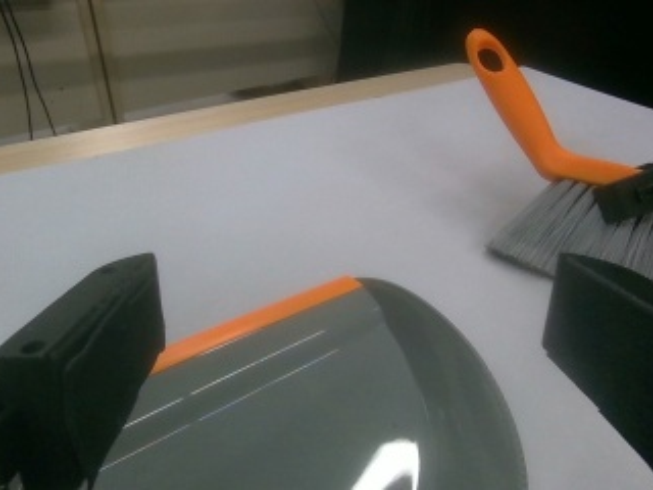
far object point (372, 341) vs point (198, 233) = Point (198, 233)
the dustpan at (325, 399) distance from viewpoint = 0.20 m
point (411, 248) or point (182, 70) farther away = Point (182, 70)
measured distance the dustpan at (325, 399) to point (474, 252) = 0.15 m
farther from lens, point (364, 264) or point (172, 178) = Point (172, 178)
